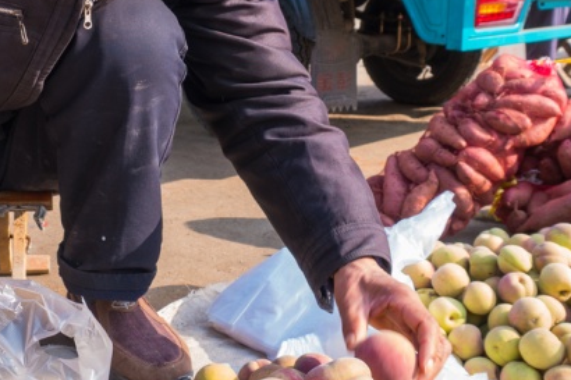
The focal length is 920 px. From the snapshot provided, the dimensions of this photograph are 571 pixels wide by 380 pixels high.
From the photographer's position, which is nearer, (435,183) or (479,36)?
(435,183)

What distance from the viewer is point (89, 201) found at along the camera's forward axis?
5.51 ft

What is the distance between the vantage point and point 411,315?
140 cm

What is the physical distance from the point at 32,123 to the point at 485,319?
1.06 metres

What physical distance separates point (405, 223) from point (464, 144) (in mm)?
404

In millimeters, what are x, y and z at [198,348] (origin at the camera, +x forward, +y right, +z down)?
(2044, -192, 343)

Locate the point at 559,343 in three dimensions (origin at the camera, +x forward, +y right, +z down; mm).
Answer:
(1920, 519, 289)

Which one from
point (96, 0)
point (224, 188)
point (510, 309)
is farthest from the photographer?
point (224, 188)

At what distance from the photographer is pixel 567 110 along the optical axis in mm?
2746

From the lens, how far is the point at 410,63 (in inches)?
199

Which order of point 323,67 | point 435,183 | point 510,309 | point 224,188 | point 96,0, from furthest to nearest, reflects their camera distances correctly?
point 323,67
point 224,188
point 435,183
point 510,309
point 96,0

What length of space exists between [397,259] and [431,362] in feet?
2.84

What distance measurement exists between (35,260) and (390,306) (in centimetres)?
142

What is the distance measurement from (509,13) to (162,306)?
2.22 meters

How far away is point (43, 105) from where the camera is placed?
5.53ft

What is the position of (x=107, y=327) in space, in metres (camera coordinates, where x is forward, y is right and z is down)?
(1.80, -0.35, 0.27)

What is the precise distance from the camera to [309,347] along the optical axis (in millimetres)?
1979

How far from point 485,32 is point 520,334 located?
2.03 meters

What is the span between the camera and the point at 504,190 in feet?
9.36

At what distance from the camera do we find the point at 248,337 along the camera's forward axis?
205 centimetres

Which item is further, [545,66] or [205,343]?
[545,66]

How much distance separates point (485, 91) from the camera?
2688 millimetres

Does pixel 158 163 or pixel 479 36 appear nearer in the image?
pixel 158 163
